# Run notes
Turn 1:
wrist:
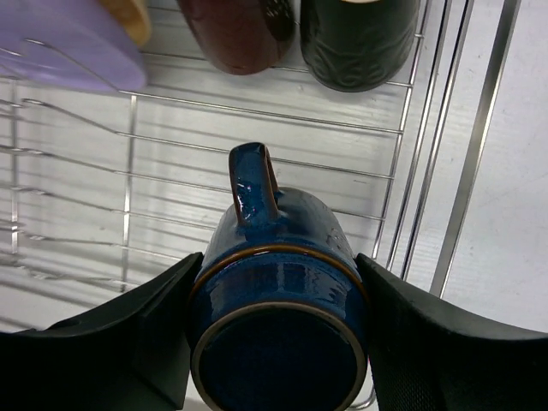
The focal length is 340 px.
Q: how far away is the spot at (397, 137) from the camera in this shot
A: 0.243 m.
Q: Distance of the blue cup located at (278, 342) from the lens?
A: 0.095 m.
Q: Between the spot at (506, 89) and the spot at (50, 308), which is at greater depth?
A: The spot at (50, 308).
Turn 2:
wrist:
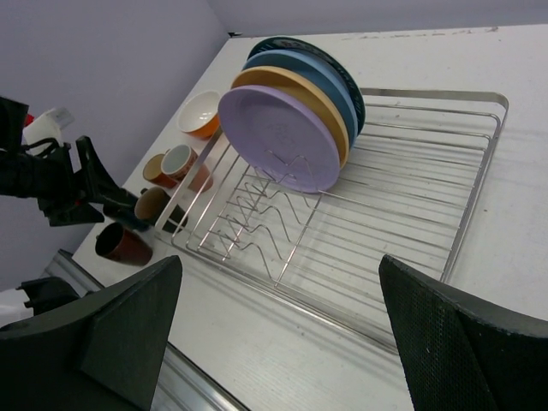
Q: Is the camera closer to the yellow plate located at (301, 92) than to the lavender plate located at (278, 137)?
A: Yes.
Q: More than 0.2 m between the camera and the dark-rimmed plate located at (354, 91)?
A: Yes.
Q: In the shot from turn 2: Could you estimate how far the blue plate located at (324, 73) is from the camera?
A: 0.404 m.
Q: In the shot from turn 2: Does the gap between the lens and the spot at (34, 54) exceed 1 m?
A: No.
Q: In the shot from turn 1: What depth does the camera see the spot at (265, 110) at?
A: 0.255 m.
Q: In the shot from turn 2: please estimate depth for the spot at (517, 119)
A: 0.458 m.
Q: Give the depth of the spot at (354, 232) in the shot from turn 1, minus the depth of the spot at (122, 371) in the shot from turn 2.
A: 0.167 m.
